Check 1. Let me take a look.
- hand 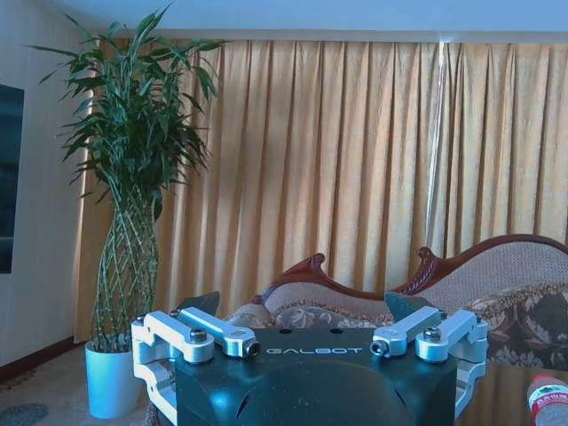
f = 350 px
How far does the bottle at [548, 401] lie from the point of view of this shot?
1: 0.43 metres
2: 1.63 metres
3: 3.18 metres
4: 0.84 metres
1
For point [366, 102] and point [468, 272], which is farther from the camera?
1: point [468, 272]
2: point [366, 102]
2
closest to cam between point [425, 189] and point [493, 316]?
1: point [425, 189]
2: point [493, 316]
2
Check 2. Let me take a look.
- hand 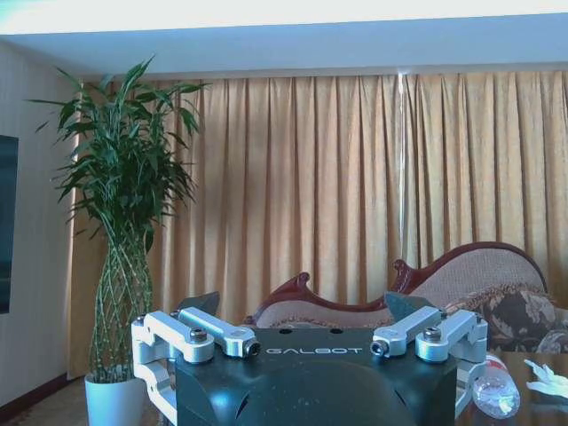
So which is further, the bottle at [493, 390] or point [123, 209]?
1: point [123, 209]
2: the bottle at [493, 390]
1
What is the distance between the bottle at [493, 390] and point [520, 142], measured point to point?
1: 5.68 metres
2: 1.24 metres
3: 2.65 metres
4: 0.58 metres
3
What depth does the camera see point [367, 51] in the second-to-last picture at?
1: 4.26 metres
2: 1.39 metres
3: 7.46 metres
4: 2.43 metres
4
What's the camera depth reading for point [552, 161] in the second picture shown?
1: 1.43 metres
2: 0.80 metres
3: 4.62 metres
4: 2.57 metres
4
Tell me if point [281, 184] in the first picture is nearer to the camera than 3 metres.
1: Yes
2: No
1
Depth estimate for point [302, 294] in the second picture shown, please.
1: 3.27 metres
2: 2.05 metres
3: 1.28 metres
2
